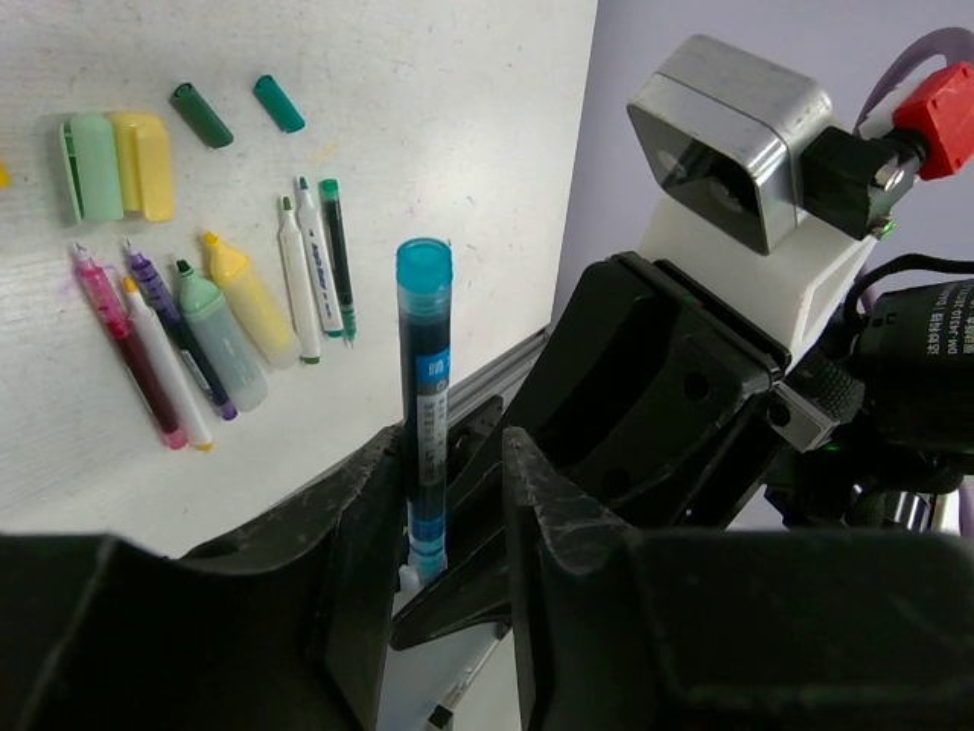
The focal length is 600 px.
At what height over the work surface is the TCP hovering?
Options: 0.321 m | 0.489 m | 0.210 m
0.210 m
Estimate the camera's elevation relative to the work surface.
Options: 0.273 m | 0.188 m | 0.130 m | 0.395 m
0.273 m
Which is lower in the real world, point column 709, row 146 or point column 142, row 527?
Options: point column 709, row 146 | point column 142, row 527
point column 142, row 527
